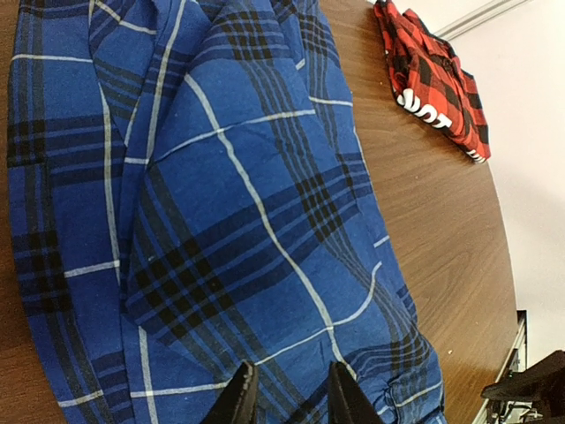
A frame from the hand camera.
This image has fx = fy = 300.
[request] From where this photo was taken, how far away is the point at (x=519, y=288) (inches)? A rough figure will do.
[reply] 22 in or so.
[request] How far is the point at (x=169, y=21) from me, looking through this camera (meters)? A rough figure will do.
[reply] The point at (x=169, y=21) sits about 0.15 m away.
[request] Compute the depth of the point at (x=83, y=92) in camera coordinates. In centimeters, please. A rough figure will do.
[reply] Somewhere near 13 cm.
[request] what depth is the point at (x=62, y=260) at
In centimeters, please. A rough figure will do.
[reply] Depth: 11 cm.
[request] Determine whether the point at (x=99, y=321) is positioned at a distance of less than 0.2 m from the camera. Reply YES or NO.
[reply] YES
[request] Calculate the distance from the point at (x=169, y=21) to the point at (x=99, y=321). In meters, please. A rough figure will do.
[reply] My estimate is 0.18 m.
